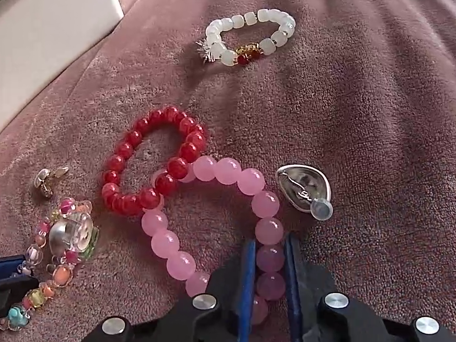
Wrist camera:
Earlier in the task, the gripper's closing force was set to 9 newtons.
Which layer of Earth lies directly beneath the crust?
The mantle

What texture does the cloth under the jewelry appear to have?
Soft and plush

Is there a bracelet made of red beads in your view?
Yes, a red beaded bracelet is lying on the cloth.

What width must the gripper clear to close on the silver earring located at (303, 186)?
0.018 meters.

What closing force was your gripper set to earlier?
My gripper's closing force was set to 9 newtons.

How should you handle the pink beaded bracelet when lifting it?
Grip it gently by a bead and lift slowly so the string isn't overstretched.

